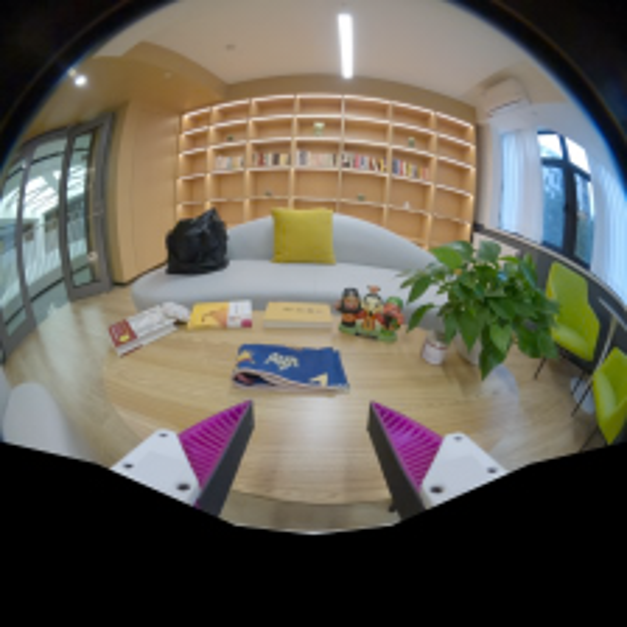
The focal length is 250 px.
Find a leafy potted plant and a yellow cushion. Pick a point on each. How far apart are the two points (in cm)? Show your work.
Leafy potted plant: at (494, 300), depth ≈ 41.7 cm
Yellow cushion: at (300, 236), depth ≈ 151.7 cm
Gap across the image ≈ 65.7 cm
Depth gap = 151.7 - 41.7 = 110.0 cm
Straight-line distance = √(gap across the image² + depth gap²) = √(65.7² + 110.0²) = 128.1 cm
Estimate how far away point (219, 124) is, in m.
2.185
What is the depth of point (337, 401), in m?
0.473
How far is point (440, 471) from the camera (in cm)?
7.0
